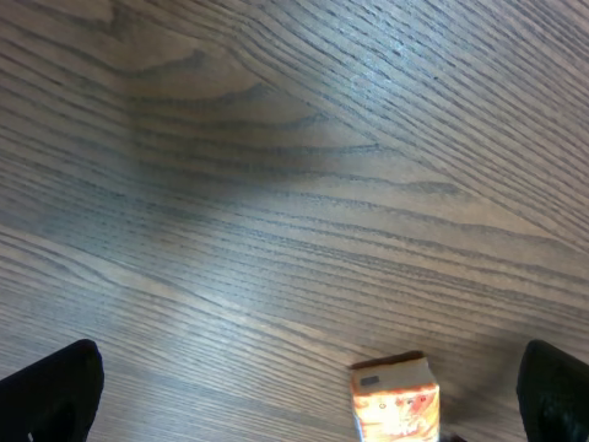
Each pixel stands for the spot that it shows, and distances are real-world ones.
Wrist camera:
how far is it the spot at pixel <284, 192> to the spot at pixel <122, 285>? 10.7 cm
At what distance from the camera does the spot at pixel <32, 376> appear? 7.5 cm
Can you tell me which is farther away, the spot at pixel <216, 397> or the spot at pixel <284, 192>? The spot at pixel <216, 397>
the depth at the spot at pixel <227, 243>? 22.1 cm
